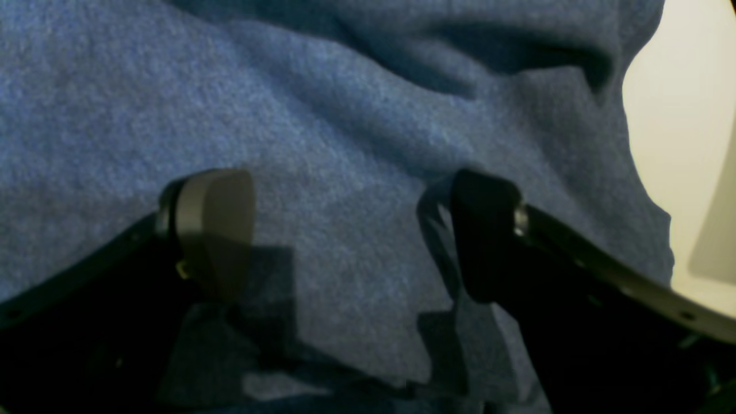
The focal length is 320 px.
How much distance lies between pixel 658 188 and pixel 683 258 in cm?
5.2

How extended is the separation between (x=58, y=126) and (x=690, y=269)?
1.078ft

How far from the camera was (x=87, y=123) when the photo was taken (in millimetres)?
90

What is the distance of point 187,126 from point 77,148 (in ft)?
0.098

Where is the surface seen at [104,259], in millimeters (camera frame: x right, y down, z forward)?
(-49, 10, 58)

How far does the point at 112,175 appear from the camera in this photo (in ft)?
0.301

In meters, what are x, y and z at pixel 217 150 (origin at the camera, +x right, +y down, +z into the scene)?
(-0.047, -0.018, 0.098)

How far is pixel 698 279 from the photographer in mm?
208

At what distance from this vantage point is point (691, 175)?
0.657 feet

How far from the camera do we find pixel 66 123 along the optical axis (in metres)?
0.089

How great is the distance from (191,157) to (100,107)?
0.093ft

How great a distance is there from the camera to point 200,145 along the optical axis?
9.7 cm

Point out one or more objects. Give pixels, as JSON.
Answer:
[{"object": "t-shirt", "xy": [357, 115]}]

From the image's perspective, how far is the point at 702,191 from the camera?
8.02 inches

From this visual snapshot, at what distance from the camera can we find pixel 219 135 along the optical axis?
0.322 ft
